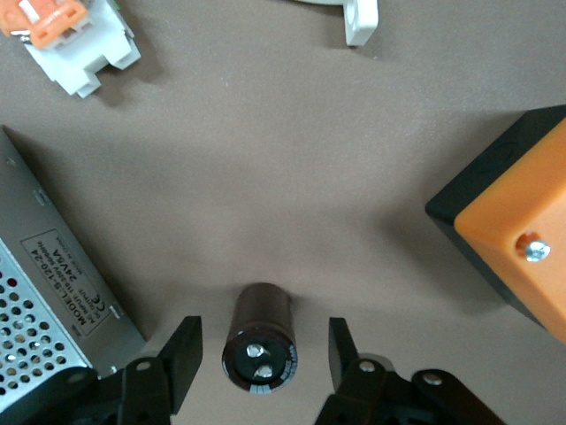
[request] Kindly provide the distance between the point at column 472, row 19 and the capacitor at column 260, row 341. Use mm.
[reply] 167 mm
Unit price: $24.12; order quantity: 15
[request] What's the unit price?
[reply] The unit price is $24.12.
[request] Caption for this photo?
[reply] Gripper approaching a capacitor among electrical parts
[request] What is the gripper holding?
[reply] Nothing yet.
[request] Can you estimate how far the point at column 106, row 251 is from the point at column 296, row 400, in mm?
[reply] 130 mm
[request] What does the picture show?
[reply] A gripper's two black fingers are over a grey surface with a dark cylindrical capacitor between them, surrounded by a perforated metal power supply, an orange and black box, and partly visible white and orange parts.
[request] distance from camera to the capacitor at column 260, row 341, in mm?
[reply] 134 mm
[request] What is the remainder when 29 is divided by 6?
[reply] The remainder is 5.
